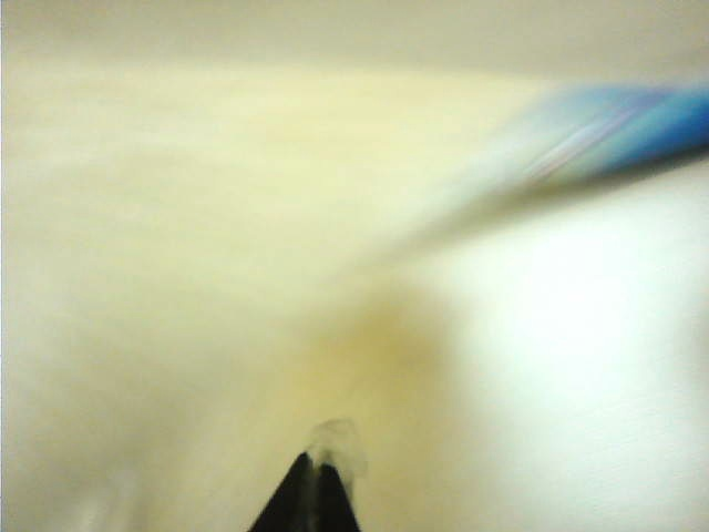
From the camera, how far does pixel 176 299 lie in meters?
0.175

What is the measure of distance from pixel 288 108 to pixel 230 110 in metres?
0.020

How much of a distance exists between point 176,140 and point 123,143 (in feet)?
0.066

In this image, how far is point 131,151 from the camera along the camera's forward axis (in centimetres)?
18.0

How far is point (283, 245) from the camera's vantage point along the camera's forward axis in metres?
0.170

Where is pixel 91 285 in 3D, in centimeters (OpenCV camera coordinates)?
(-9.6, 0.7, 18.0)

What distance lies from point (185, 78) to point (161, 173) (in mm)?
35

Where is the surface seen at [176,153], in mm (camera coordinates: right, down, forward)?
(-65, -39, 177)

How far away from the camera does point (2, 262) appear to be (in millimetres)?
183

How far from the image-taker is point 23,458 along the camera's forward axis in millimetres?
180

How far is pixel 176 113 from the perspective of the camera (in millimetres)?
178

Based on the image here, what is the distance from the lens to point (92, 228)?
181 millimetres

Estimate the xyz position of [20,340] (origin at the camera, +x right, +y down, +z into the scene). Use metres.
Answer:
(-0.123, 0.028, 0.183)

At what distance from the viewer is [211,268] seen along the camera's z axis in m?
0.174

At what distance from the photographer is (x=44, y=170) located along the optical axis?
186mm

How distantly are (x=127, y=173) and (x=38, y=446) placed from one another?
0.335 ft
